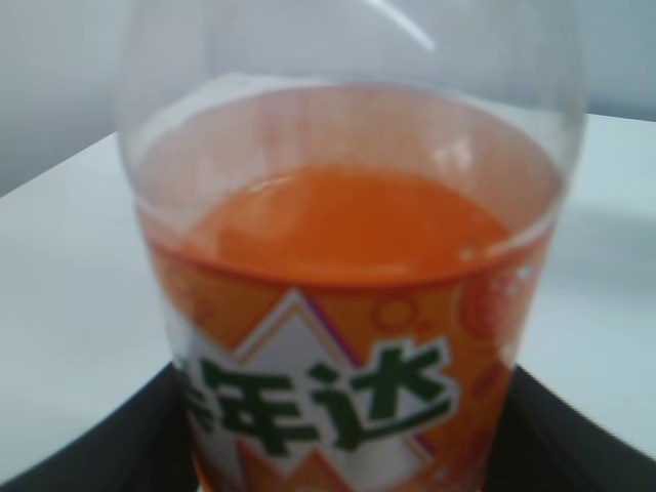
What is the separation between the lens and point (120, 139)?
423 millimetres

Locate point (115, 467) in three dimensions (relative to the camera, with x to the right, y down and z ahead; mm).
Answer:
(-30, 33, 71)

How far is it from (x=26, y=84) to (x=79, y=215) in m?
0.181

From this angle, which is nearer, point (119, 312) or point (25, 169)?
point (119, 312)

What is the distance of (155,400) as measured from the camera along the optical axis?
0.296 feet

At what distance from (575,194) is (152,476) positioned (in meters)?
0.366

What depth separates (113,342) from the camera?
0.243 m

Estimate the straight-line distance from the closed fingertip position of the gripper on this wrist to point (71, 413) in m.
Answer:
0.147

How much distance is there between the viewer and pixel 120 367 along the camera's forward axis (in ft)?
0.757

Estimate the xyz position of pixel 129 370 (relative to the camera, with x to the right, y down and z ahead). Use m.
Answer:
(-0.090, 0.064, 0.229)

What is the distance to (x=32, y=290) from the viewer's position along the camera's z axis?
0.898 ft

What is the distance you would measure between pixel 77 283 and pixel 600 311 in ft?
0.925

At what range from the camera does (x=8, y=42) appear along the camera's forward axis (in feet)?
1.364

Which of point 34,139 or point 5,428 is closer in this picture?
point 5,428

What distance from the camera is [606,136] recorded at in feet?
1.517

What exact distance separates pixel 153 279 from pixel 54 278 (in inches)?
2.15

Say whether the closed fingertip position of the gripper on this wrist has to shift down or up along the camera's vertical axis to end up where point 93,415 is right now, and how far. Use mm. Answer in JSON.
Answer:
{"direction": "down", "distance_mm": 45}

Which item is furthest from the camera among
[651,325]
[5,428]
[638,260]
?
[638,260]

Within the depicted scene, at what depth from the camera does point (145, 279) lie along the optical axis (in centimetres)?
28.4

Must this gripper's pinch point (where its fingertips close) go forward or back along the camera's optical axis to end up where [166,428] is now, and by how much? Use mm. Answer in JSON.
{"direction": "back", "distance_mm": 35}

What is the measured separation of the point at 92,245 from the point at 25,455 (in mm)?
143

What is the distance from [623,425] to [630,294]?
0.094 meters

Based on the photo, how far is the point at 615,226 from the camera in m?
0.337

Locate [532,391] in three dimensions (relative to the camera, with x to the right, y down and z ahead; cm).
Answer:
(3.7, 2.9, 9.2)

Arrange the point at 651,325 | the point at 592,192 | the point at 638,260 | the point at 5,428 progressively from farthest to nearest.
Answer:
1. the point at 592,192
2. the point at 638,260
3. the point at 651,325
4. the point at 5,428

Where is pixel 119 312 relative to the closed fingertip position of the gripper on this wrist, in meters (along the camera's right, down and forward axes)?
(-0.110, 0.011, 0.141)
